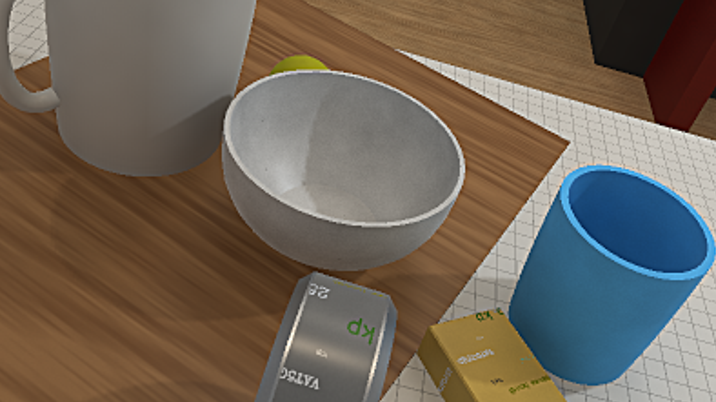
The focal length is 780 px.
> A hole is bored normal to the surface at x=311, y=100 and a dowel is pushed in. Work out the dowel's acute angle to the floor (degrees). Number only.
10
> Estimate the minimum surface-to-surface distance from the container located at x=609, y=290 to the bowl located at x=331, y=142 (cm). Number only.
4.0
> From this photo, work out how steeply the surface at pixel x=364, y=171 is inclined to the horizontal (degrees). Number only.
44
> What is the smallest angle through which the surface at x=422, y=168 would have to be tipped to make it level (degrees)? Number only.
69
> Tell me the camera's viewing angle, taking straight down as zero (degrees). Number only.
49
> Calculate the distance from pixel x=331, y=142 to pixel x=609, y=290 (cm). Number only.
16.8
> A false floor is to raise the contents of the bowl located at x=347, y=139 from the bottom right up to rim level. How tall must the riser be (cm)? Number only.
5.3
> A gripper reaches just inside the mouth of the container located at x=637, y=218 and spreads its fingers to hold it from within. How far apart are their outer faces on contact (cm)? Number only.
6.3
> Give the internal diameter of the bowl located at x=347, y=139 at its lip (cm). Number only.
10.9
